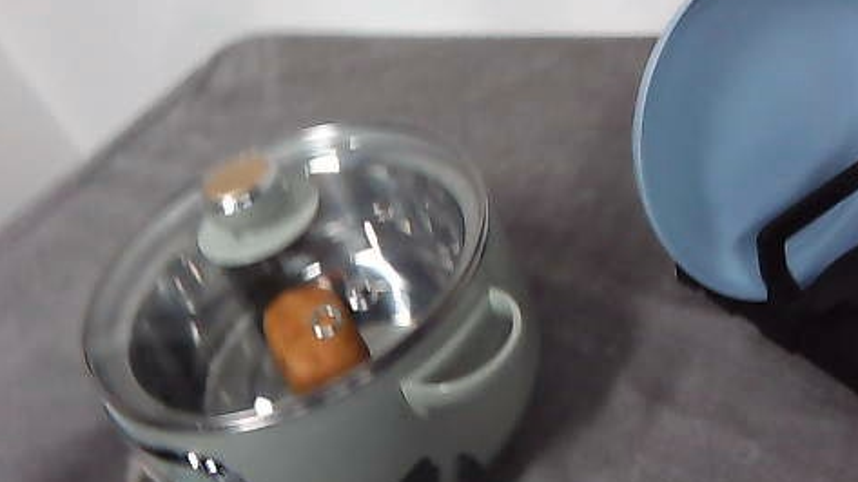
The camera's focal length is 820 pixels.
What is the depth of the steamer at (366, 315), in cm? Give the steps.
Actual size ≈ 22.1 cm
Endpoints: (119, 423), (508, 254)
Apparent size = √((508 - 119)² + (423 - 254)²) = 424 px
Distance = focal length × actual size / apparent size = 820 × 22.1 / 424 = 42.7 cm
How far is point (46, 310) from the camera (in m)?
0.758
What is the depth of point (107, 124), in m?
1.507
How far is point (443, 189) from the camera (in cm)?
48.6
